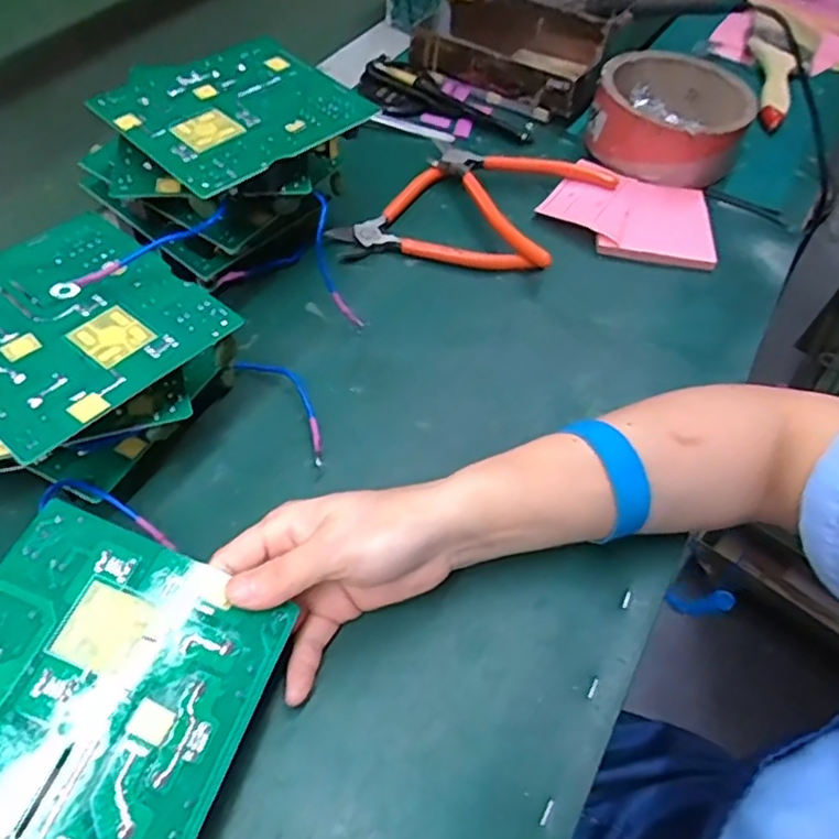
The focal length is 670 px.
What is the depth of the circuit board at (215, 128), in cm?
40.1
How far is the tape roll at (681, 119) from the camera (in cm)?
56.0
